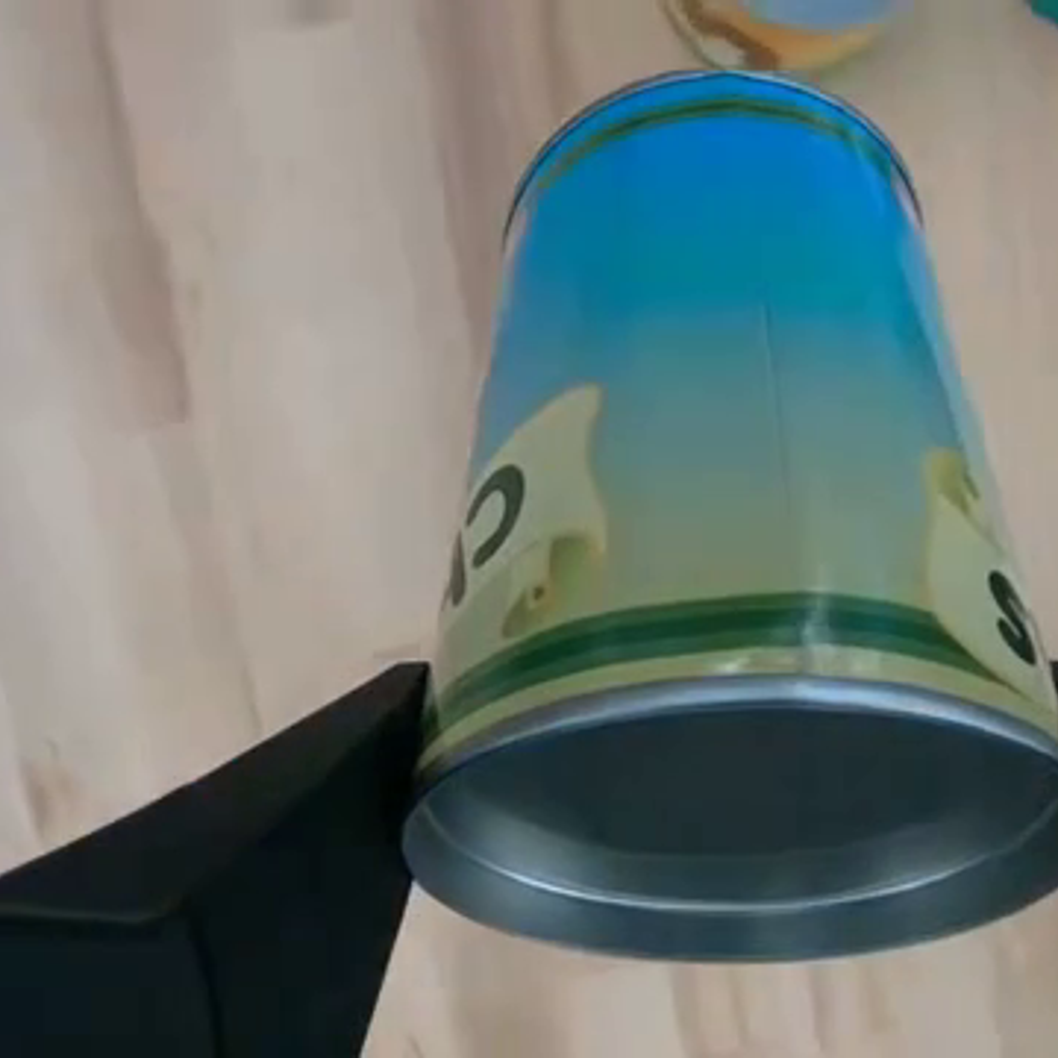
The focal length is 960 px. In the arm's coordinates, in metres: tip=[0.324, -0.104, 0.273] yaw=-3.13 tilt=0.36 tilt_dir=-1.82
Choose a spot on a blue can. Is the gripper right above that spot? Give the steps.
Blue can: pixel (742, 504)
Spot straight below the gripper: (743, 697)
Error right in the picture ≈ -0.006 m
Error up in the picture ≈ 0.021 m
Picture right, in the arm's axes = (cos(yaw), sin(yaw)) = (cos(-3.13), sin(-3.13)) = (-1.000, -0.012)
Picture up, in the arm's axes = (-sin(yaw), cos(yaw)) = (0.012, -1.000)
Move = error right · picture right + error up · picture up = -0.006 · (-1.000, -0.012) + 0.021 · (0.012, -1.000) = (0.006, -0.021) m
Target = tip + move = (0.324, -0.104) + (0.006, -0.021) = (0.330, -0.125) m
Length of the move = √(0.006² + (-0.021)²) = 0.022 m
Lined up (within 0.02 m)? 0.022 ≥ 0.02, so no
